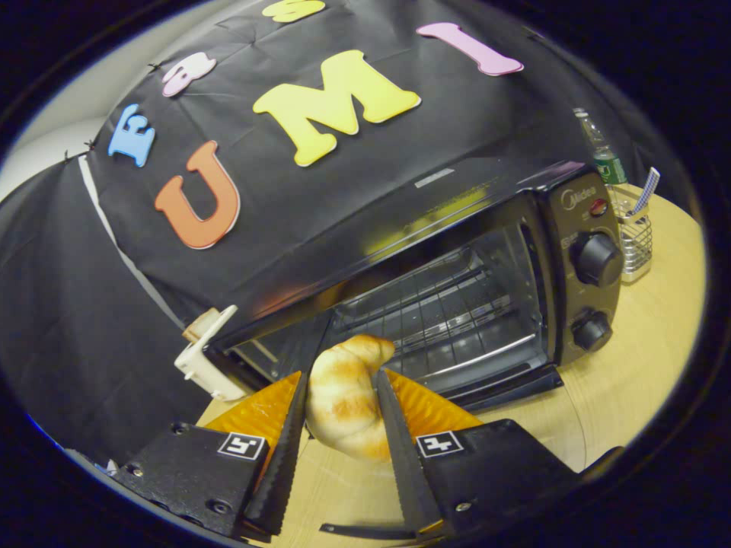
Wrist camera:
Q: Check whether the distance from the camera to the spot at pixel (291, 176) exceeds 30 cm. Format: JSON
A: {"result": true}
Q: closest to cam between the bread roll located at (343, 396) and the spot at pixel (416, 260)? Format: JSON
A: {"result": "bread roll located at (343, 396)"}
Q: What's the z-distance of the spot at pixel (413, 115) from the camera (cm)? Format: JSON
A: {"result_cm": 43.4}
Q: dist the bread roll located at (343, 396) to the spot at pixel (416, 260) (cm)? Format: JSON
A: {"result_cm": 9.4}
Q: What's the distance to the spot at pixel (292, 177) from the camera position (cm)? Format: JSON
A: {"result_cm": 52.5}
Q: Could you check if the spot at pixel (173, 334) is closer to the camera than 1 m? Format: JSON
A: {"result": true}
